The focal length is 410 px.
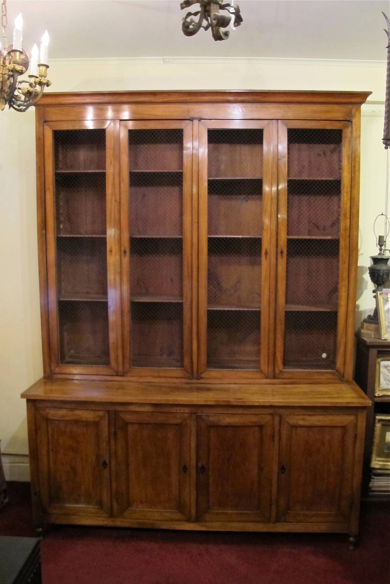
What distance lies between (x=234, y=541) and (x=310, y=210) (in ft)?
6.58

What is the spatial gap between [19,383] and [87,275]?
1.01 m

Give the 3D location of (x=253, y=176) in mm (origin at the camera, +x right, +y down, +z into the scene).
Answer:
(356, -695, 2496)

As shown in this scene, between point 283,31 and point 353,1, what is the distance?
415 millimetres

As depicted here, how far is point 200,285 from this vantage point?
2465mm

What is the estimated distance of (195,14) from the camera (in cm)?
150

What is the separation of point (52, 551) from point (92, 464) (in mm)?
508

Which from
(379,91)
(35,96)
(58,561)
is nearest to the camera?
(35,96)

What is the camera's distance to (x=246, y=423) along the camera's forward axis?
2318 mm

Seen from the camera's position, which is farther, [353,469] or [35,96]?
[353,469]

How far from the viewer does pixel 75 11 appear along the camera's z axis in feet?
7.18

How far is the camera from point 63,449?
2.41 m

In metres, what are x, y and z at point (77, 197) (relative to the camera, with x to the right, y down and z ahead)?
(-0.74, -0.60, 2.61)

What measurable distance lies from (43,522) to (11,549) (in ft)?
4.40

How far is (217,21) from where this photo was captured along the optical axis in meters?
1.44

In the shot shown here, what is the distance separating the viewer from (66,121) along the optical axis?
2.43m

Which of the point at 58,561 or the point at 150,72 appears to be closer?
the point at 58,561

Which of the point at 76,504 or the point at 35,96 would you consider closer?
the point at 35,96

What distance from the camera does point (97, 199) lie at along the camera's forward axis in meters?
2.60

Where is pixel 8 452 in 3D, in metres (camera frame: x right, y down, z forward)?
(-1.35, 1.16, 3.00)

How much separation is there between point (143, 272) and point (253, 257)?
698 mm

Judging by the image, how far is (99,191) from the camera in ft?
8.45

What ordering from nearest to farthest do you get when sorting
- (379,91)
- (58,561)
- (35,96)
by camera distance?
1. (35,96)
2. (58,561)
3. (379,91)
